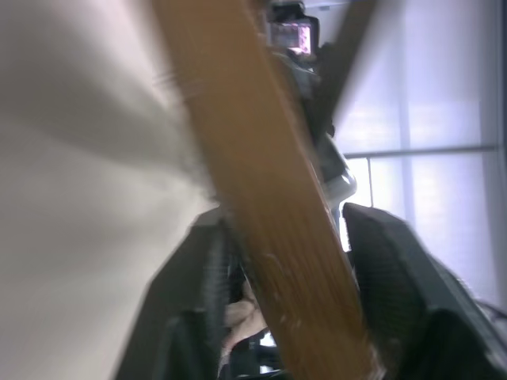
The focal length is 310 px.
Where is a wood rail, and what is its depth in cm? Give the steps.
Location: (268, 198)
Opposite edges: (224, 203), (313, 170)
Size in pixels = sqrt((313 - 224)^2 + (203 - 170)^2) = 95 px
True size: about 2.4 cm
Depth = focal length * true size / size in pixels = 310 * 2.4 / 95 = 7.8 cm
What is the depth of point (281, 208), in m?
0.08
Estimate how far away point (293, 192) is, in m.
0.08
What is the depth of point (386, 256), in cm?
6.8
